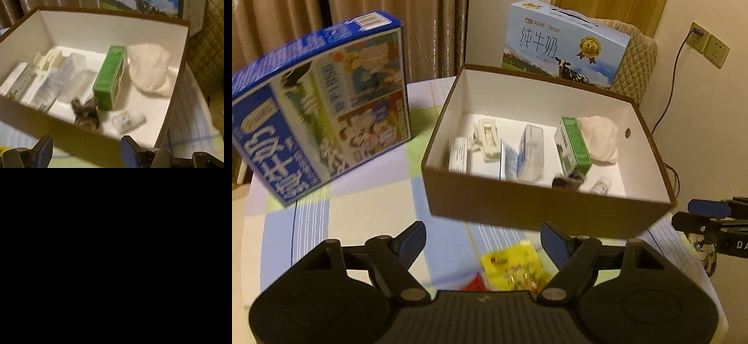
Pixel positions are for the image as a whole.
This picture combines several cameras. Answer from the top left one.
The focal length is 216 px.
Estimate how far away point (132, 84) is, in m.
0.406
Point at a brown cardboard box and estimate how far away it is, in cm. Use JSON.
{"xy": [58, 134], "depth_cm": 28.4}
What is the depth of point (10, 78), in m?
0.429
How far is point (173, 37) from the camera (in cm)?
35.8
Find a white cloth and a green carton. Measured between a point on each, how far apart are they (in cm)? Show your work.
White cloth: at (150, 71), depth ≈ 35.6 cm
Green carton: at (110, 76), depth ≈ 35.7 cm
Offset in the image plane ≈ 7.1 cm
Depth offset = 35.7 − 35.6 = 0.1 cm
Straight-line distance = √(offset in the image plane² + depth offset²) = √(7.1² + 0.1²) = 7.1 cm
